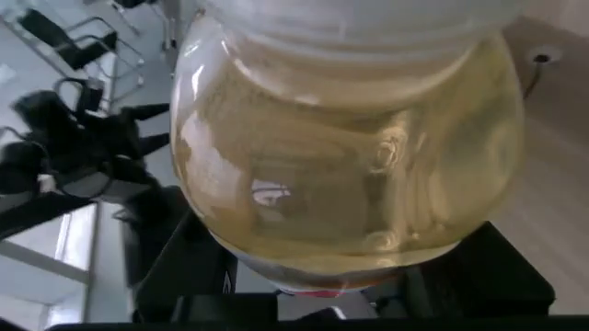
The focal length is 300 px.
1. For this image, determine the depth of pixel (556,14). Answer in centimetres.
62.4 cm
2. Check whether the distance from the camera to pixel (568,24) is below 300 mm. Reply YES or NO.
NO
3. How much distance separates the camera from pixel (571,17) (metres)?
0.601 m
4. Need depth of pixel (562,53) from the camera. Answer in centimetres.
64.5 cm
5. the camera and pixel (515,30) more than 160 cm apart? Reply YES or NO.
NO
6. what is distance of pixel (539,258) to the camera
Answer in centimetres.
40.4 cm
